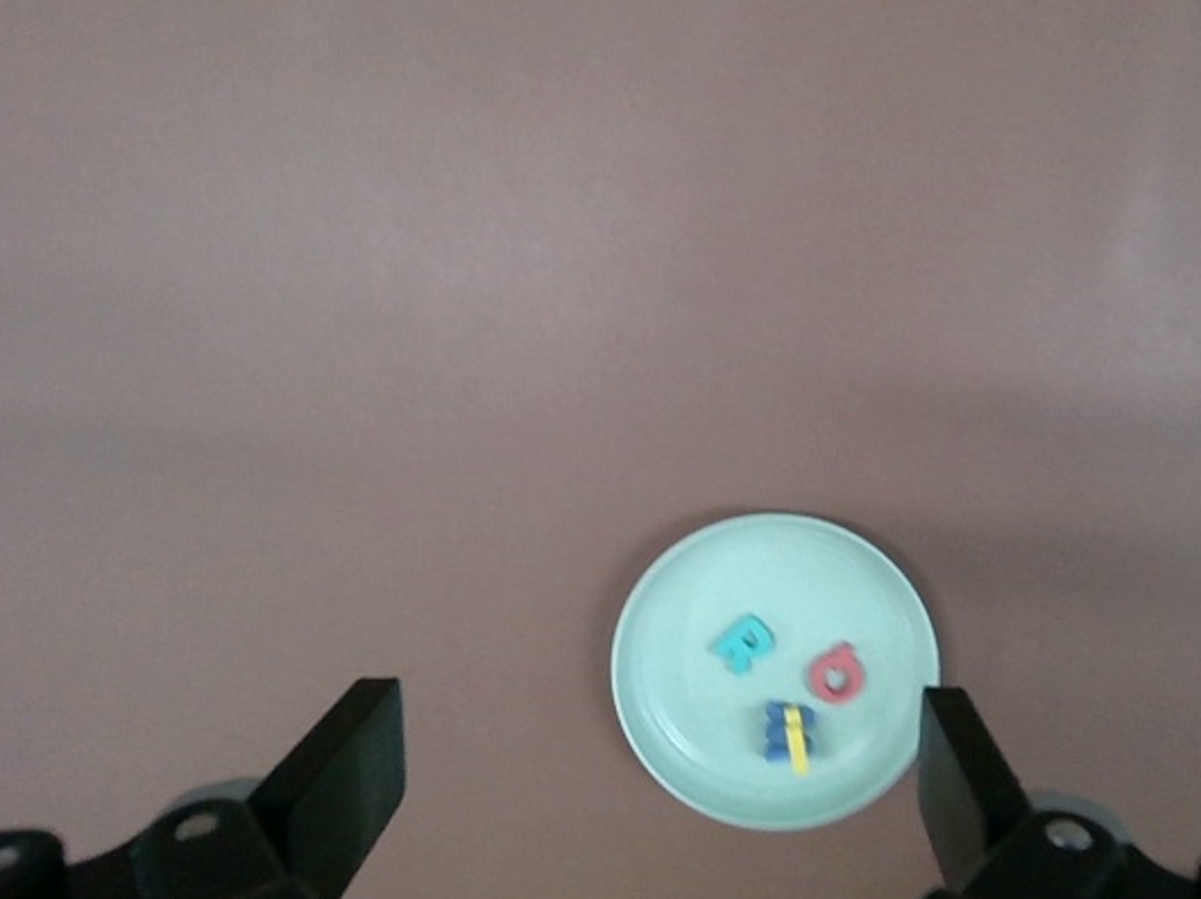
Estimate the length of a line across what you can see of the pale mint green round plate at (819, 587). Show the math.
Actual size ≈ 20.0 cm
Edges: (727, 820), (818, 519)
Size in the image = √((818 − 727)² + (820 − 519)²) = 314 px
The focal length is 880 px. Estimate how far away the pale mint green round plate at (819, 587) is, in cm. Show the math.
Distance from the camera = focal length × actual size / size in the image = 880 × 20.0 / 314 = 56.1 cm
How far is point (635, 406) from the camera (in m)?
0.548
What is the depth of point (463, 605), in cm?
56.2
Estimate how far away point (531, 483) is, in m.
0.554
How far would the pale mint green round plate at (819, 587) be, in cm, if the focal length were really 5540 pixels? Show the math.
Distance from the camera = focal length × actual size / size in the image = 5540 × 20.0 / 314 = 352.9 cm
